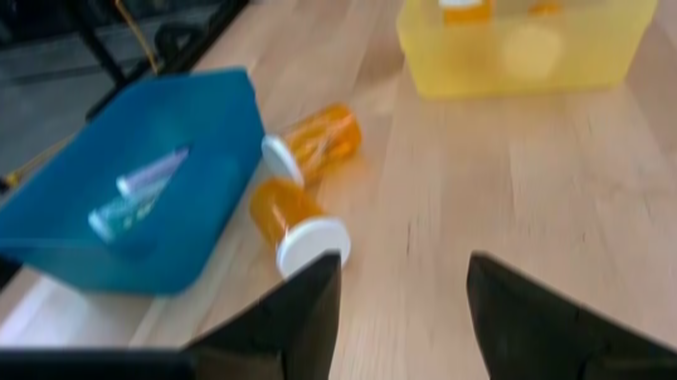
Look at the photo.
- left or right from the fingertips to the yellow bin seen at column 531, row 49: right
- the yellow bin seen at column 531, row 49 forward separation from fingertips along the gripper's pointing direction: 24 centimetres
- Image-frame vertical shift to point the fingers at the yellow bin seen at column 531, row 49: up
